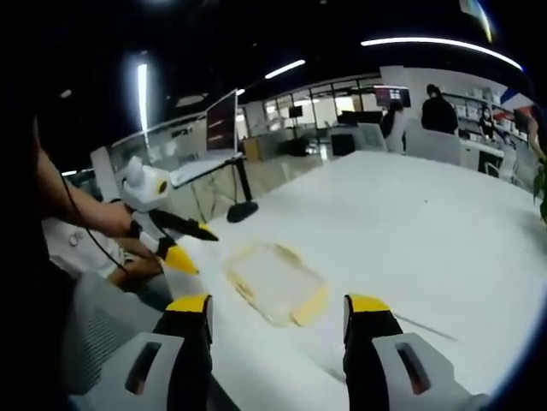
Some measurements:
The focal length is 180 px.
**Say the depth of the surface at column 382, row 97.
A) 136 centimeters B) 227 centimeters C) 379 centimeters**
B

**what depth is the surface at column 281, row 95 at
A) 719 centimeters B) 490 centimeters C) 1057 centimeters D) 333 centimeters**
B

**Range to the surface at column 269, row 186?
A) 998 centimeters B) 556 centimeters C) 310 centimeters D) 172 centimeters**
C

